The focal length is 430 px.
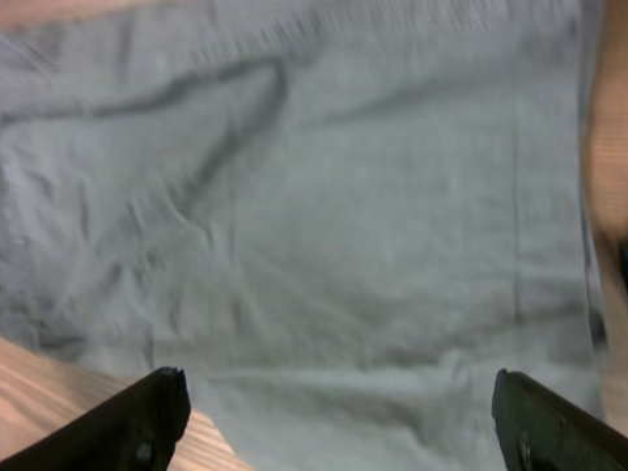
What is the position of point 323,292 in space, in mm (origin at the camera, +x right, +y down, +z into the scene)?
(7, 35, 264)

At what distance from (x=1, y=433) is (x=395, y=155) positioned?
51.7 cm

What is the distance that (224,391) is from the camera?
0.315m

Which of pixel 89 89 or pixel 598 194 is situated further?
pixel 89 89

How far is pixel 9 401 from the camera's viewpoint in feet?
1.489

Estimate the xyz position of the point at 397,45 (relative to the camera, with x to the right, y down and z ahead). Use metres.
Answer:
(0.044, -0.101, 0.221)

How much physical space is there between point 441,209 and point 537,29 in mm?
96

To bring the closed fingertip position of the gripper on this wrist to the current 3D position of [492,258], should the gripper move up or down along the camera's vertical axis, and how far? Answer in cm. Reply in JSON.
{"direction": "up", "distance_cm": 2.3}

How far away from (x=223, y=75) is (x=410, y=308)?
0.186 m

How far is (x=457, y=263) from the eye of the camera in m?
0.224

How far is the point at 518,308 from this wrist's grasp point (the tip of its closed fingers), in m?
0.155

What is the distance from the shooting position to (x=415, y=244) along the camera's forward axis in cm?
23.3

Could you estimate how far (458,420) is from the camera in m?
0.237

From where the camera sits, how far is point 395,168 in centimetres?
23.2

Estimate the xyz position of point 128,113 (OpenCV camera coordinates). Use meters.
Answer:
(-0.134, -0.089, 0.316)

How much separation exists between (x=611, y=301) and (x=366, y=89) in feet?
0.538

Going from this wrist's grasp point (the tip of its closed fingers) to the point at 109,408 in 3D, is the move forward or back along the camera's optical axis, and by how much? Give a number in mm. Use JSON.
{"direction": "back", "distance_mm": 23}

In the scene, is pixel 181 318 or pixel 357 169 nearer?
pixel 357 169

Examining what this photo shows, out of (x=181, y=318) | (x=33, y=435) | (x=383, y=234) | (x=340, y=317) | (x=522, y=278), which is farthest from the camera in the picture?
(x=33, y=435)

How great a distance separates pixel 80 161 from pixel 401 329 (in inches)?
11.11

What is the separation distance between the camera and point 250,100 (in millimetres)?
268

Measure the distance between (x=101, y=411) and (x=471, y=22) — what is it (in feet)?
0.718

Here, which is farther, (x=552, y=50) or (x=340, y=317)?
(x=340, y=317)

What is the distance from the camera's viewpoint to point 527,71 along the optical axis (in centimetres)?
19.5

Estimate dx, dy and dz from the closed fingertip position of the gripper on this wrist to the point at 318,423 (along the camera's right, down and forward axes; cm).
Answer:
(-0.2, 9.0, 18.6)

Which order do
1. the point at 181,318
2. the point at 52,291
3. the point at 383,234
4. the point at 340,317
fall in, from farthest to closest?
the point at 52,291 → the point at 181,318 → the point at 340,317 → the point at 383,234

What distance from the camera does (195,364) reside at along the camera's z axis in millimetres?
324
